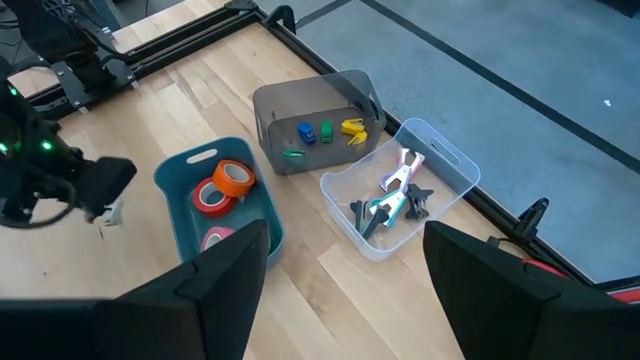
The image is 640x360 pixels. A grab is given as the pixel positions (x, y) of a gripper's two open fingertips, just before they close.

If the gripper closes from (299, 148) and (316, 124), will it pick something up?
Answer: Yes

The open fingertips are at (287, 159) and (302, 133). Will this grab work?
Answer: No

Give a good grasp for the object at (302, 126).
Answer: [[297, 139], [315, 130]]

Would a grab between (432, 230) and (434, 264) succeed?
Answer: No

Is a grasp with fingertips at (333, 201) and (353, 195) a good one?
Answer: No

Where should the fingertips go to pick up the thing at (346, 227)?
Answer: [[353, 255], [355, 221]]

